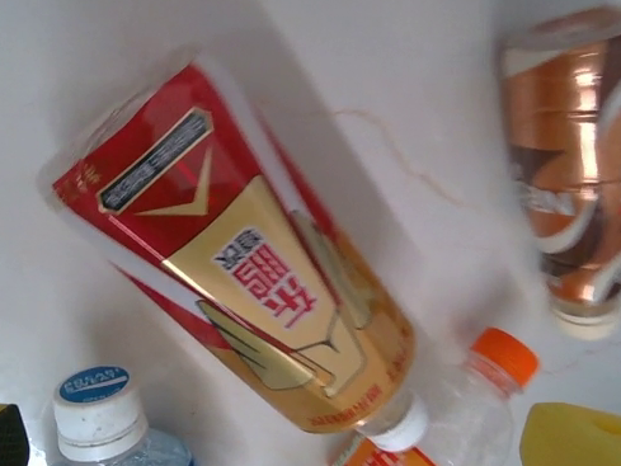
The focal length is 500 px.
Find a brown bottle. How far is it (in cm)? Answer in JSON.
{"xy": [583, 74], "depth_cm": 18.9}
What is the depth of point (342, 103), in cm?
21.7
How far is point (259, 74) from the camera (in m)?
0.203
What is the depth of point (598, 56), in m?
0.185
